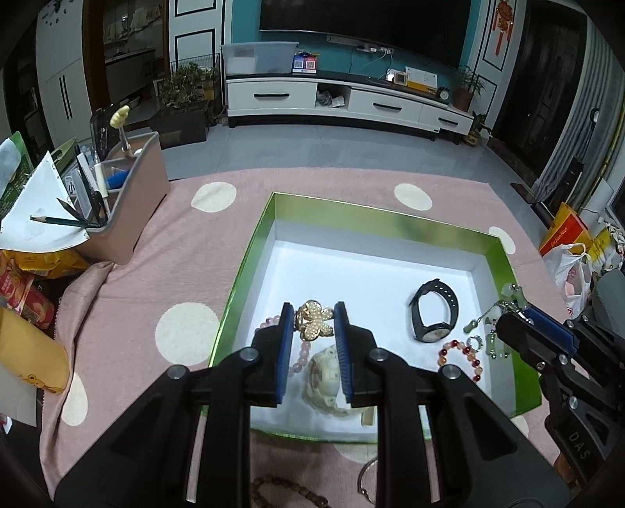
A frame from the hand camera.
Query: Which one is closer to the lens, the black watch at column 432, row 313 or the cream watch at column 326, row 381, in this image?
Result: the cream watch
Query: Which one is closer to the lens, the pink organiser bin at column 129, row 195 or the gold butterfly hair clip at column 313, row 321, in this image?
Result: the gold butterfly hair clip
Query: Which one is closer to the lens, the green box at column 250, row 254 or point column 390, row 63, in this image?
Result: the green box at column 250, row 254
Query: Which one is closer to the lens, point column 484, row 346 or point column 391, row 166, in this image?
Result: point column 484, row 346
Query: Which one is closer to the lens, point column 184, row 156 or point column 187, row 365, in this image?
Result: point column 187, row 365
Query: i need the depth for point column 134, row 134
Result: 147.7 cm
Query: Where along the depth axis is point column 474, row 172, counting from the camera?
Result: 151.2 cm
